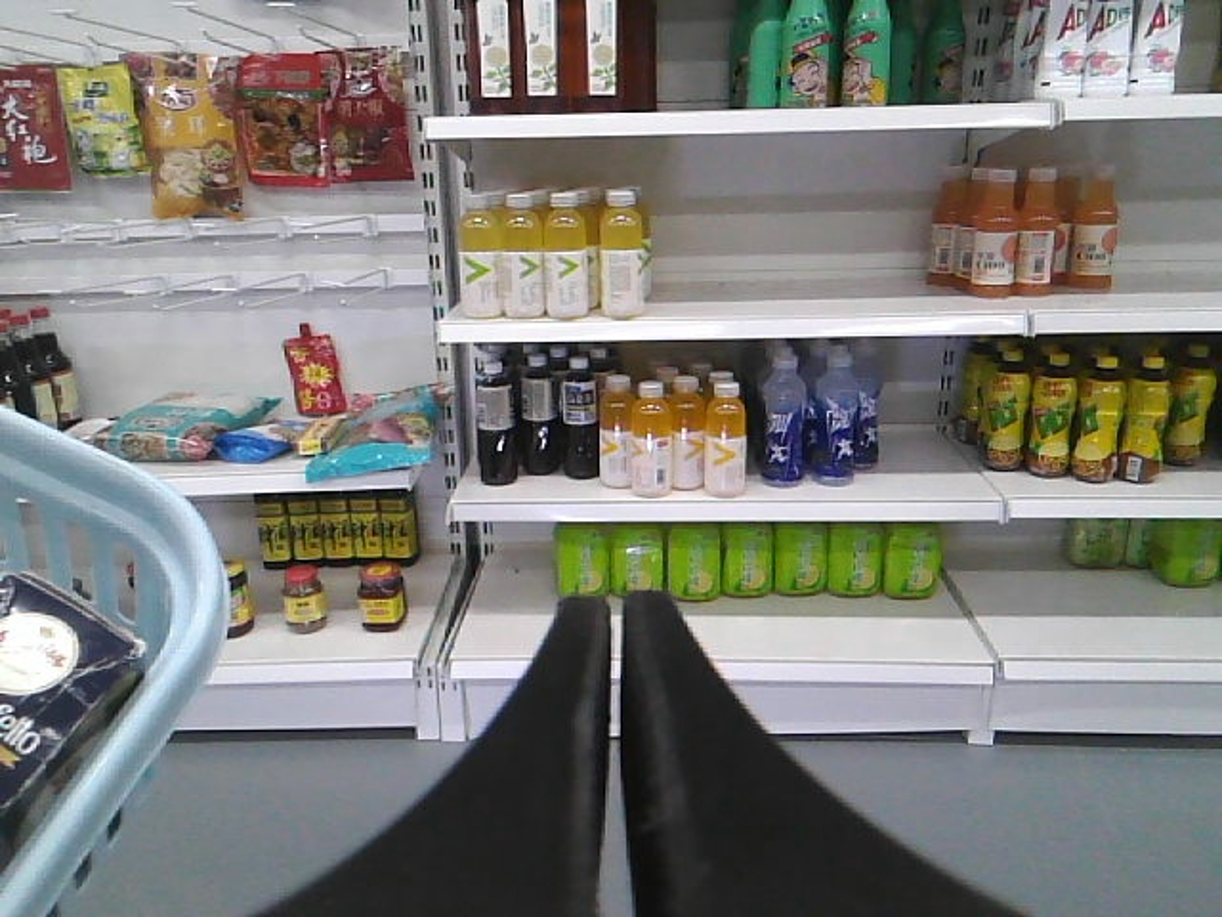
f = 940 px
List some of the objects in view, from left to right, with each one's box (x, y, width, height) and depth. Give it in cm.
1. light blue basket: [0, 409, 227, 508], 30.0 cm
2. red snack bag: [237, 53, 91, 134], 162.8 cm
3. red snack bag: [283, 323, 65, 93], 176.0 cm
4. red snack bag: [319, 48, 95, 133], 163.7 cm
5. teal snack bag: [554, 523, 55, 75], 167.8 cm
6. teal snack bag: [611, 525, 55, 71], 166.5 cm
7. orange juice bottle: [630, 380, 44, 117], 151.5 cm
8. teal snack bag: [666, 523, 56, 79], 167.0 cm
9. teal snack bag: [722, 523, 51, 75], 166.9 cm
10. blue bottle: [762, 352, 46, 135], 153.2 cm
11. teal snack bag: [773, 522, 56, 74], 167.1 cm
12. green bottle: [777, 0, 57, 109], 134.6 cm
13. teal snack bag: [827, 523, 57, 75], 166.6 cm
14. green bottle: [840, 0, 52, 107], 133.2 cm
15. teal snack bag: [884, 523, 59, 77], 166.1 cm
16. green bottle: [920, 0, 46, 103], 152.2 cm
17. orange juice bottle: [970, 168, 48, 130], 147.4 cm
18. orange juice bottle: [1014, 168, 46, 128], 147.5 cm
19. orange juice bottle: [1067, 164, 52, 126], 151.6 cm

